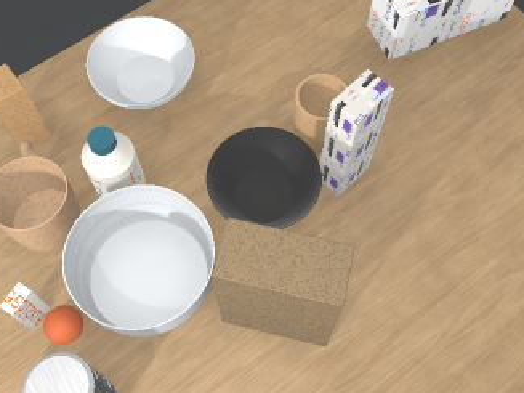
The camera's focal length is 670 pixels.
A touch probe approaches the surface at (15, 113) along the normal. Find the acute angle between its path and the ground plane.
0°
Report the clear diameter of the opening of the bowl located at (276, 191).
5.2 in
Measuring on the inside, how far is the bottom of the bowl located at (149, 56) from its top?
1.7 in
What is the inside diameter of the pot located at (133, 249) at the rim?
6.3 in
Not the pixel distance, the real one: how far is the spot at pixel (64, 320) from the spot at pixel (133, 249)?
4.6 in
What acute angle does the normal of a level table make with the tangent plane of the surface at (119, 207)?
8°
